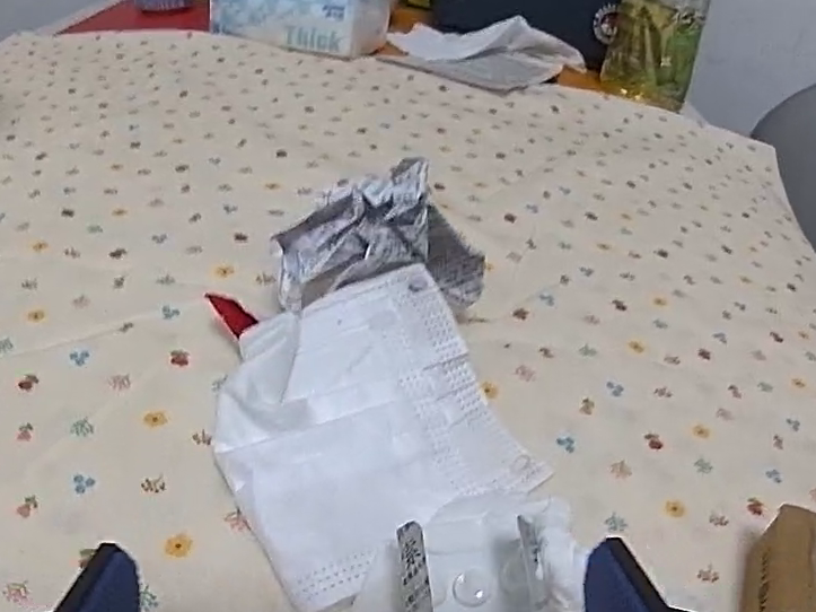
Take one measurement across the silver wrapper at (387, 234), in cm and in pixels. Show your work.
Actual size ≈ 6.4 cm
Edge pixels: (277, 235), (457, 234)
Apparent size = √((457 - 277)² + (235 - 234)²) = 180 px
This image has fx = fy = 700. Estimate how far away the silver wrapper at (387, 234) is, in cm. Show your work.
Distance = focal length × actual size / apparent size = 700 × 6.4 / 180 = 24.9 cm
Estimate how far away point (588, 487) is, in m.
0.221
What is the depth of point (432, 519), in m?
0.196
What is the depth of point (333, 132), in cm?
41.8
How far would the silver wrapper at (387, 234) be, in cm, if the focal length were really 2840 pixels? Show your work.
Distance = focal length × actual size / apparent size = 2840 × 6.4 / 180 = 101.0 cm
